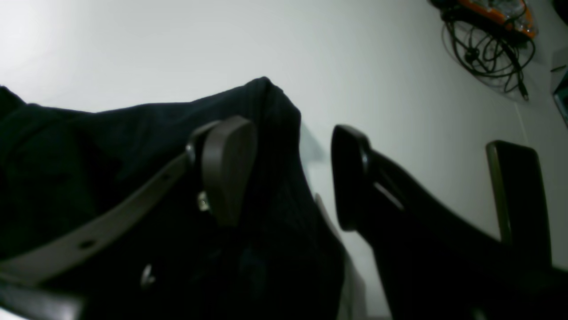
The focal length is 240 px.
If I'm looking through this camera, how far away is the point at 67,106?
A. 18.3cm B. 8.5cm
A. 18.3cm
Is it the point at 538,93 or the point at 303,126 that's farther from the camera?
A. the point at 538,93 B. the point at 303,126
A. the point at 538,93
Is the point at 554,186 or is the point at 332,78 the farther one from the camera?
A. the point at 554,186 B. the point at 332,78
A. the point at 554,186
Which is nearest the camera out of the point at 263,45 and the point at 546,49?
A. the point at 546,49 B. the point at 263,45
B. the point at 263,45
